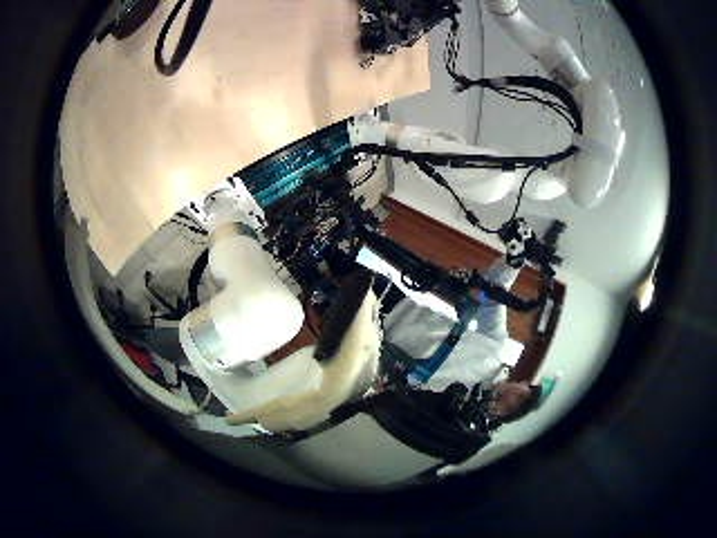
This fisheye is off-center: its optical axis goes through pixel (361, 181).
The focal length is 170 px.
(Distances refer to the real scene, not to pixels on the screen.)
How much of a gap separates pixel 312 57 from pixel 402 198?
1.728 meters

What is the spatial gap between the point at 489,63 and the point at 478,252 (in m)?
1.394

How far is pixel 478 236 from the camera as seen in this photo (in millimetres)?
1240

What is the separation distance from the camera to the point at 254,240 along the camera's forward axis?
23.4 centimetres

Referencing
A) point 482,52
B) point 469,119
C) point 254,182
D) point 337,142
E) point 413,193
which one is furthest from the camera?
point 413,193

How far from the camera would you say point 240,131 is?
269 millimetres

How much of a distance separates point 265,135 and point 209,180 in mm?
142

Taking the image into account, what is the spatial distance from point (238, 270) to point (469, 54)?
1.304m

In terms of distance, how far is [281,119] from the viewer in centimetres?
31.8

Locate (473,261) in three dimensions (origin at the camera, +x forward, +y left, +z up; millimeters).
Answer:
(1162, -937, -657)

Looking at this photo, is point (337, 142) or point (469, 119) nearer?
point (337, 142)

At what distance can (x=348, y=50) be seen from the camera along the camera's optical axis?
355 mm

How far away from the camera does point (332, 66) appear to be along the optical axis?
1.139 ft

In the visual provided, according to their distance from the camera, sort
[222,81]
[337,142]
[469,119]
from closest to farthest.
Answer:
[222,81] < [337,142] < [469,119]

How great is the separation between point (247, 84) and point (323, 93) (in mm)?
169

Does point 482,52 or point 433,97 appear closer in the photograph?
point 482,52

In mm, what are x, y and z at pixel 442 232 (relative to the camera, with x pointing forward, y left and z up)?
(1450, -757, -464)

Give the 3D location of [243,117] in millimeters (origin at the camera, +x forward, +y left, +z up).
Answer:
(264, 219, 120)

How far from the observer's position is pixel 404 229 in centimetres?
164.4

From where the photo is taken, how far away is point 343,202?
0.385m

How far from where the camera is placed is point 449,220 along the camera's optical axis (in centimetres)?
148.5

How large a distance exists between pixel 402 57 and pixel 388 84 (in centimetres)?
12.4

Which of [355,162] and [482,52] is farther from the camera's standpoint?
[482,52]
